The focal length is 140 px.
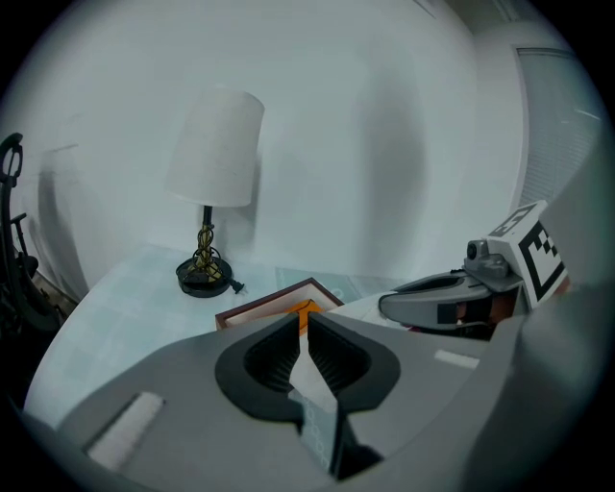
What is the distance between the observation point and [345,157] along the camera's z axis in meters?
0.36

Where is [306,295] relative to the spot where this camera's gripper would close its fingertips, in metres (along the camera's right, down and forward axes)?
(-0.010, 0.053, 0.187)

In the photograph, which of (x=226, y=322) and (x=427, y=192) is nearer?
(x=226, y=322)

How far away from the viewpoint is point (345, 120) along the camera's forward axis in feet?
1.02

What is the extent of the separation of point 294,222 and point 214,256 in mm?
259

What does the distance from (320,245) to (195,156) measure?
0.39 meters

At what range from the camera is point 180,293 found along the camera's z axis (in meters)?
0.25

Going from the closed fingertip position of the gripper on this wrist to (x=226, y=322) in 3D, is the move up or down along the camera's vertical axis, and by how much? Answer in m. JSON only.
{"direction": "down", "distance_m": 0.049}

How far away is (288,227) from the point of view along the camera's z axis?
16.34 inches

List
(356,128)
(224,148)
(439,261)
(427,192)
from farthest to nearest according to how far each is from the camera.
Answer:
(439,261), (427,192), (356,128), (224,148)

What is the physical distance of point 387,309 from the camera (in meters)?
0.13

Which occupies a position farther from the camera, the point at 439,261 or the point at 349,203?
the point at 439,261

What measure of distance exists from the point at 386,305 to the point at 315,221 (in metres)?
0.33

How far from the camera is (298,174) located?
0.35 metres

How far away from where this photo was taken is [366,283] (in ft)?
1.76

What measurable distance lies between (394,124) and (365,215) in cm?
31.7

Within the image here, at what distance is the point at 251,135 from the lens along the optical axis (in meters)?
0.19

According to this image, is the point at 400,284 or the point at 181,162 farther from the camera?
the point at 400,284

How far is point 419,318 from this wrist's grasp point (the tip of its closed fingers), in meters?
0.09

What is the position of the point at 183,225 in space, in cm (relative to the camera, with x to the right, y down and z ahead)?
(-34.7, -5.6, 33.2)

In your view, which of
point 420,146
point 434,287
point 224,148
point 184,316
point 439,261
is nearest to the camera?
point 434,287

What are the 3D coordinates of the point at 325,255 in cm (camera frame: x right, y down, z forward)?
(6.3, 3.3, 48.9)

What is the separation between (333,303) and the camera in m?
0.27

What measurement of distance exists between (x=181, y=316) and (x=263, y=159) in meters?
0.39

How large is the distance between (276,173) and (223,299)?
1.069ft

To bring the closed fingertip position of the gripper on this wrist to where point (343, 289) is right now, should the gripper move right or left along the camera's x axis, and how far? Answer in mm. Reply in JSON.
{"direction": "right", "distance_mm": 113}

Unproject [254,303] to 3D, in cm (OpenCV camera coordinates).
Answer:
(-7.9, 8.7, 20.2)
